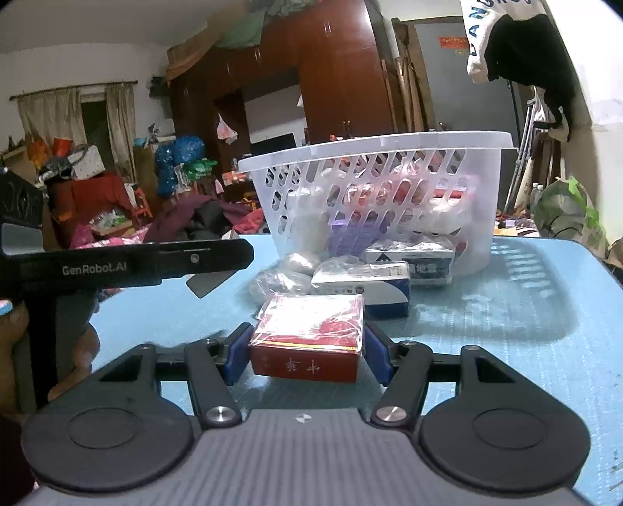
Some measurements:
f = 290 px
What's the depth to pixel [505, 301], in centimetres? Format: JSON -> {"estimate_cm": 19.5}
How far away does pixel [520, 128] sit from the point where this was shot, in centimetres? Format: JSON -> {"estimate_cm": 183.8}
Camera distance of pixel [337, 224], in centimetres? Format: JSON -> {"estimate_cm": 27.3}
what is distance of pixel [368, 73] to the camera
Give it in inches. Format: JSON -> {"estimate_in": 79.0}
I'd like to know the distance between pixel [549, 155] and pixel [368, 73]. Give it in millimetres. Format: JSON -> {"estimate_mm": 1596}
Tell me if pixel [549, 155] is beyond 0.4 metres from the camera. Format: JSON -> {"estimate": true}
